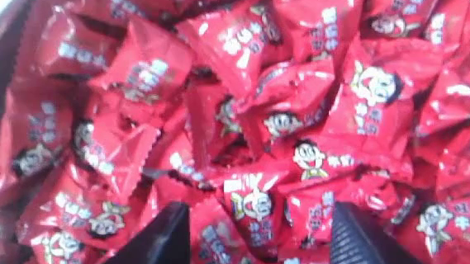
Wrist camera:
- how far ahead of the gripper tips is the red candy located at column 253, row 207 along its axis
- 1.5 centimeters
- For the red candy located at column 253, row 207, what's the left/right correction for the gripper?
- 0.2 centimeters left
